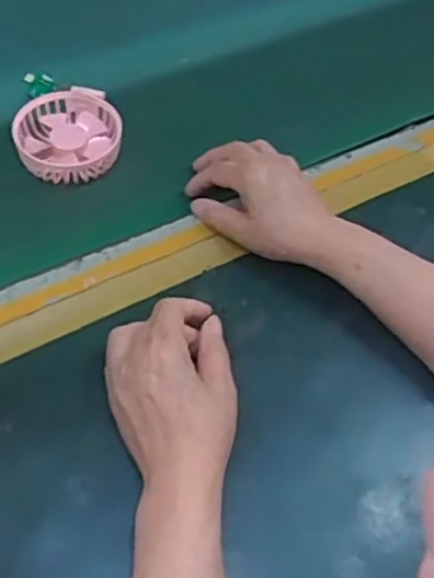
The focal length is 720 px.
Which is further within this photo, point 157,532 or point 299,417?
point 299,417

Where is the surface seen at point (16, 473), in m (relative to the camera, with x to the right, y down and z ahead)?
(-0.131, 0.120, 0.483)

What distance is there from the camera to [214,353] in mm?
494

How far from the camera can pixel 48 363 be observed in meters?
0.520

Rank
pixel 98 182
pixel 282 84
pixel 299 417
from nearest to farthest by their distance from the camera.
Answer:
pixel 299 417 < pixel 98 182 < pixel 282 84

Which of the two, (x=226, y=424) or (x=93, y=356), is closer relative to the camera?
(x=226, y=424)

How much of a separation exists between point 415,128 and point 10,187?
0.377 meters

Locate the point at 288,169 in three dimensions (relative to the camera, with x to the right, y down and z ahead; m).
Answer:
(0.059, -0.099, 0.587)

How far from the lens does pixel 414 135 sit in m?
0.666

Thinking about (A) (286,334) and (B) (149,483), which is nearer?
(B) (149,483)

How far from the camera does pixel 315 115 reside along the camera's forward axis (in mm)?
796

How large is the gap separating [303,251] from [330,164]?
0.134m

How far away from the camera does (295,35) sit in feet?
2.441

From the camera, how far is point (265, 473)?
1.616 ft

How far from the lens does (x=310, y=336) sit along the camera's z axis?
0.541m

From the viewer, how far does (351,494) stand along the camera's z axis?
0.496 metres

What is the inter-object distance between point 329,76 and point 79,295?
0.407m

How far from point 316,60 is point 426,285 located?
1.147ft

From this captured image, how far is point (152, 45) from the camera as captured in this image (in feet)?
2.425

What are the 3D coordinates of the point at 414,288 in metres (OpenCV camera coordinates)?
(0.144, -0.001, 0.523)

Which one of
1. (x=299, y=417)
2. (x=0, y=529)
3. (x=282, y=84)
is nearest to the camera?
(x=0, y=529)

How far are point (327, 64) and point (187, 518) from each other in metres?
0.536

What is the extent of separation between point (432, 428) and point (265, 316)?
143 millimetres
